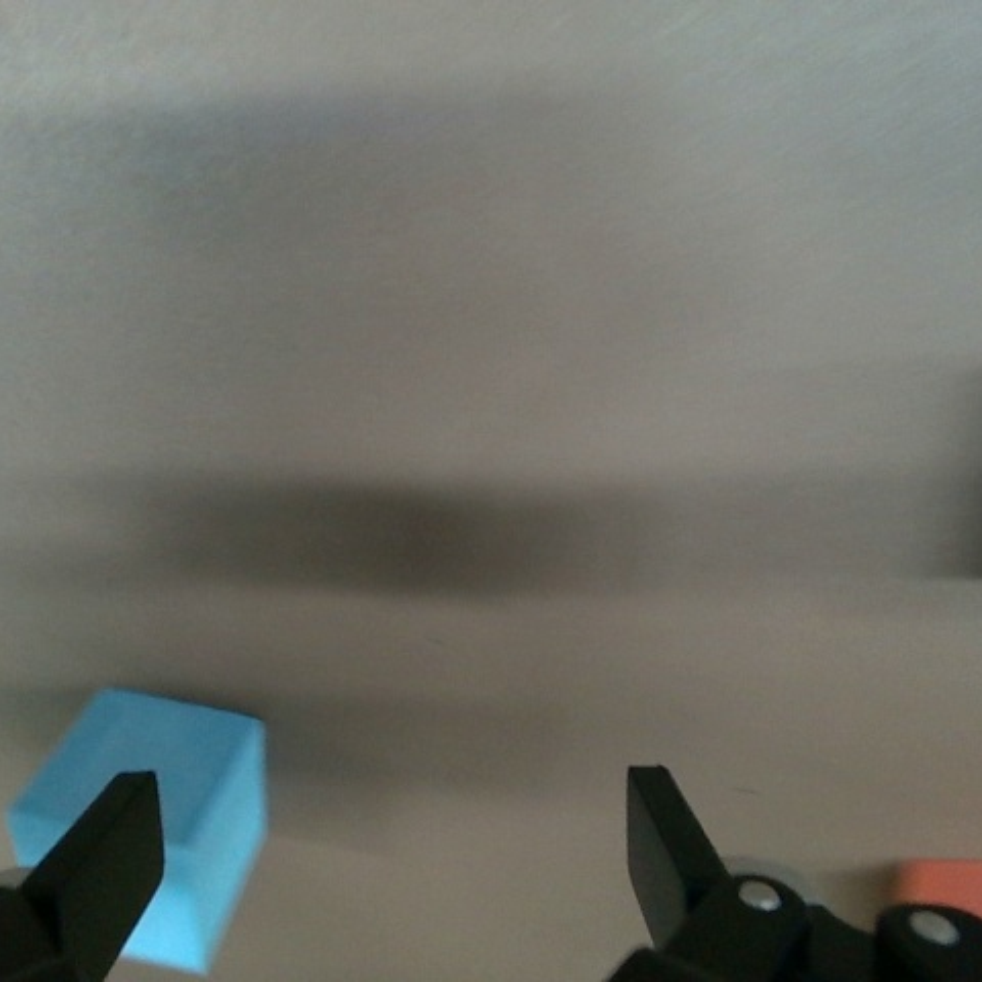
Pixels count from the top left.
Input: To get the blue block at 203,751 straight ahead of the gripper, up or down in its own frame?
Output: In the gripper frame, pointing straight at the blue block at 203,751 requires the gripper to move down.
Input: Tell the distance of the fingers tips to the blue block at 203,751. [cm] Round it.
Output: The fingertips are 13cm from the blue block at 203,751.
